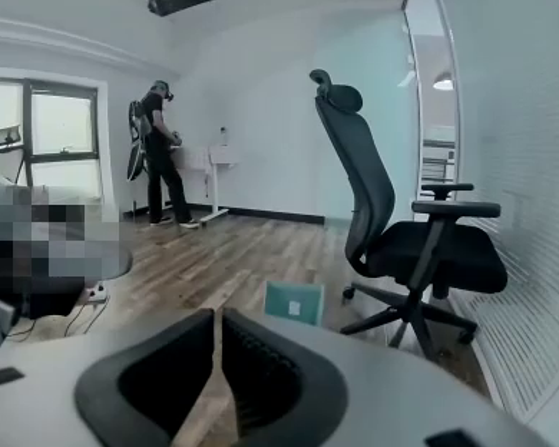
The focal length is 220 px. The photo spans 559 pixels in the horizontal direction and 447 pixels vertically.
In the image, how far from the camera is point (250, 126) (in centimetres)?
249.6

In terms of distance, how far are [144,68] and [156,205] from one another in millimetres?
1889

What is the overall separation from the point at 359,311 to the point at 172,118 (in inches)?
129.23

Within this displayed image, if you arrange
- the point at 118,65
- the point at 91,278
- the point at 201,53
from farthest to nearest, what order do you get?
the point at 201,53
the point at 118,65
the point at 91,278

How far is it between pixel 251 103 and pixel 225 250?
5.925 ft

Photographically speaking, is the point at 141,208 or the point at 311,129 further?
the point at 141,208

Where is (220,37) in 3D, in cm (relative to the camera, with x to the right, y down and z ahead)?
(-66.5, -249.4, 223.2)

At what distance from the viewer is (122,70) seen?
75.40 inches

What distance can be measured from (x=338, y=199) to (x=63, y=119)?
3.423m

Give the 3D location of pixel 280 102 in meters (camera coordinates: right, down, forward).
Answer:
(0.057, -1.394, 2.314)

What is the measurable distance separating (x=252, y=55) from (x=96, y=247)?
9.690 ft

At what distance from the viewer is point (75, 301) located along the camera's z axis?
0.140 m

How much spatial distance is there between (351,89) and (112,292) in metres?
1.741

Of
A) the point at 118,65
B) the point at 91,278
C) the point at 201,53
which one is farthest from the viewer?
the point at 201,53

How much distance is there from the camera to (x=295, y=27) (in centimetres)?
198.9

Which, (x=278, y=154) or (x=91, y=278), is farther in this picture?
(x=278, y=154)

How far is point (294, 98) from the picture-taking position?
2257 mm

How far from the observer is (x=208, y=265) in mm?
1504

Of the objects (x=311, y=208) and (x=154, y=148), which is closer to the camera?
(x=154, y=148)

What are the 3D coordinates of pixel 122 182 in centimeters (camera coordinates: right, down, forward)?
(-202.5, -52.1, 229.7)

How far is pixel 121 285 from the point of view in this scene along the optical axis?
1.102 metres

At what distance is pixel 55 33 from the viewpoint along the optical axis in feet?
2.592

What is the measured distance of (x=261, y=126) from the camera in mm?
2460
